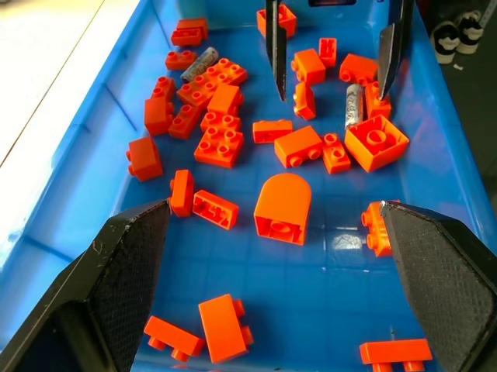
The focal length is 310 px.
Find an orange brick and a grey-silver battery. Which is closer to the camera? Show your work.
Orange brick: at (228, 339), depth ≈ 15.8 cm
Grey-silver battery: at (210, 56), depth ≈ 28.8 cm
Depths: 15.8 < 28.8
Closer to the camera: orange brick
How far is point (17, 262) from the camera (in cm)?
14.9
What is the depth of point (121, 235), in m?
0.069
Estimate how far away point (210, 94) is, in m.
0.265
